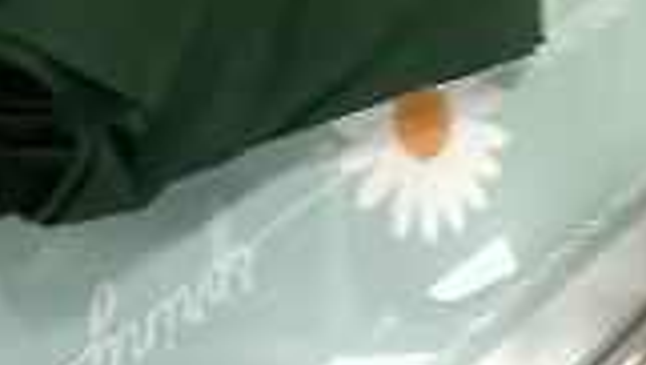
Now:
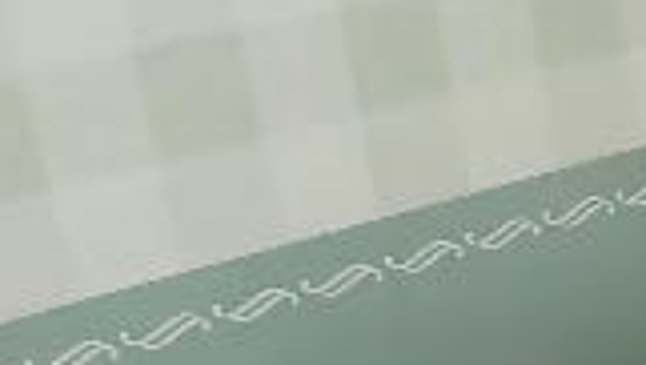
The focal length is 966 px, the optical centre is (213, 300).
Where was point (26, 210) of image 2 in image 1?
out of view
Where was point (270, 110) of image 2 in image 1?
out of view
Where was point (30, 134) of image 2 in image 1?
out of view
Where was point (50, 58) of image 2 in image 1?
out of view
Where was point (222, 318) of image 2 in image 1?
out of view
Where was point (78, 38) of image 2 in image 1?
out of view
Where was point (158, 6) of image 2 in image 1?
out of view
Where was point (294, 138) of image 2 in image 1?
out of view
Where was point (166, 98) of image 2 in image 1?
out of view
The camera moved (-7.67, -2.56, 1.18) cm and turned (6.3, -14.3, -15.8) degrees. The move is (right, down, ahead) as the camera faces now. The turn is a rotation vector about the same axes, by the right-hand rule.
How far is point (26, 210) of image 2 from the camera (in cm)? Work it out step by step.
Match in image 1: out of view, so can't triangulate
Depth by eye ≈ 32.1 cm
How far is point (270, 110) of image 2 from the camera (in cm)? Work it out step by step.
Match in image 1: out of view, so can't triangulate
Depth by eye ≈ 34.2 cm
